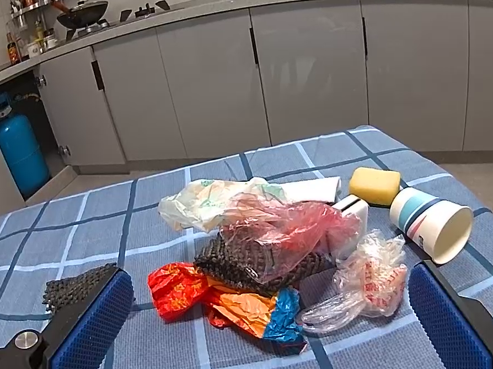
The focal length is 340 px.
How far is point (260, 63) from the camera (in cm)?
130.9
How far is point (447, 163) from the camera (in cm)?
134.6
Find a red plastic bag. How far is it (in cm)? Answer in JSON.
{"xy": [288, 223], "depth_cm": 28.6}
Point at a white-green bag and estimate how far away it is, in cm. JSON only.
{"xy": [205, 201], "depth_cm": 35.3}
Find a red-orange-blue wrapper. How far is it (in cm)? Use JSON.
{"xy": [228, 300], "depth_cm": 29.5}
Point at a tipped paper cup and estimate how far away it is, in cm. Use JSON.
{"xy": [434, 223], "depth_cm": 32.1}
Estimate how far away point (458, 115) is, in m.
1.23
